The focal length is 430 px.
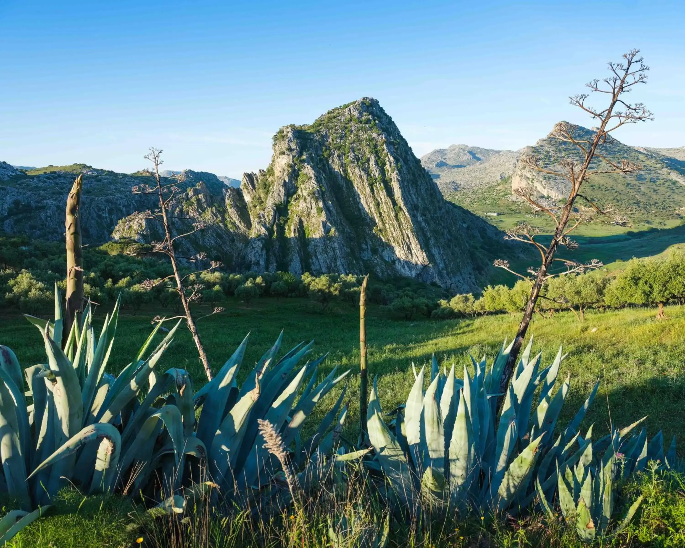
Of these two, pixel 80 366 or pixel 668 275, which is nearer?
pixel 80 366

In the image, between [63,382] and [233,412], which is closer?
[63,382]

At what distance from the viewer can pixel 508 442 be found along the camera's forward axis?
3.38 metres

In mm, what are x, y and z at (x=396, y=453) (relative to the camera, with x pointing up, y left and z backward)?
(-1385, -419, -3297)

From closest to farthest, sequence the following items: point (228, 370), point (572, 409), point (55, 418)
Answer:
point (55, 418), point (228, 370), point (572, 409)

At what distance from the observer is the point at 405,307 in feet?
143

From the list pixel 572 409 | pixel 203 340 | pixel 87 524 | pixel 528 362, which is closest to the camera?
pixel 87 524

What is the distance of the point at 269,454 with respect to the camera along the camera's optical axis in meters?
3.07

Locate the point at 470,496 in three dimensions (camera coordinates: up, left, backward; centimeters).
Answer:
(-172, -100, -331)

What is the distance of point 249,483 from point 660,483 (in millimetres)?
3065

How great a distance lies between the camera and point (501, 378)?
4.39 m

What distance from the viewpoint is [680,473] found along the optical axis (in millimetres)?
3328

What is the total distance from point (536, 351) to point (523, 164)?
7.95 metres

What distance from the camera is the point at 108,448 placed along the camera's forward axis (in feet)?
7.91

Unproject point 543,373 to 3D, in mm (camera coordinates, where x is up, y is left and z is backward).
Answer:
(-1127, -2283, -4859)

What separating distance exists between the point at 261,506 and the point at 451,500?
1389 mm

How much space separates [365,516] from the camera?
2730mm

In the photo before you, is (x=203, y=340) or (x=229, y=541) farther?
(x=203, y=340)

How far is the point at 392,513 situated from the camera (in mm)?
3148

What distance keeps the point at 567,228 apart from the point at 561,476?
100 inches

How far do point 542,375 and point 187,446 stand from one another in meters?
3.86

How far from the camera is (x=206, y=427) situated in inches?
124

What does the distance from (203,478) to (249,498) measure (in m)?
0.33
